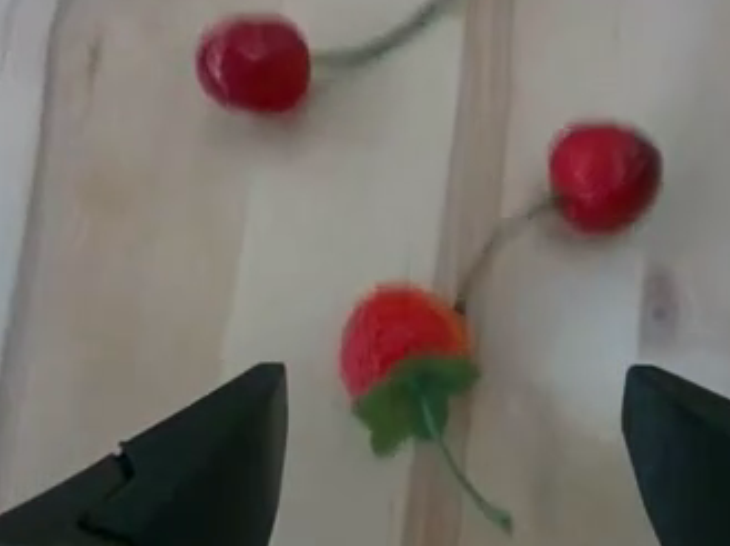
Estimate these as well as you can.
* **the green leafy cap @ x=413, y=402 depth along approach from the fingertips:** 0.9 in.
